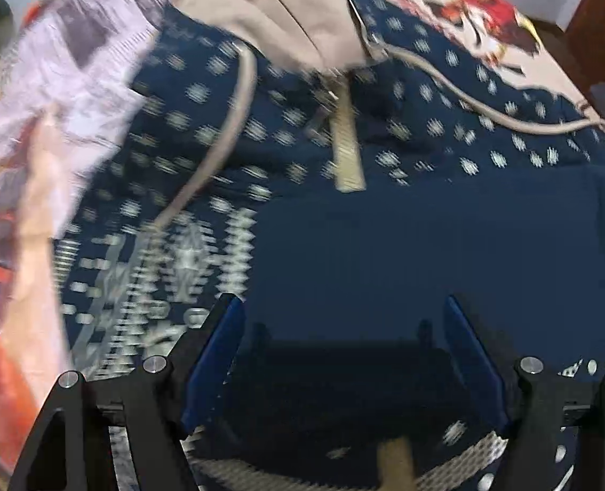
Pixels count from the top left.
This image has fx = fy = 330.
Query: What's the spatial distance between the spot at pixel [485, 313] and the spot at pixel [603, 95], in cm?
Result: 173.3 cm
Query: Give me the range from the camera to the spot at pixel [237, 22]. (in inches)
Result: 7.6 in
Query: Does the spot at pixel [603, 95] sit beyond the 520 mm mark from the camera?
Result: Yes
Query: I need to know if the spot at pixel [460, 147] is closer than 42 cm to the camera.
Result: Yes
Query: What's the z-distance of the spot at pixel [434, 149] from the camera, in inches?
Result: 7.3 in
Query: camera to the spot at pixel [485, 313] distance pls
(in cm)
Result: 15.1 cm
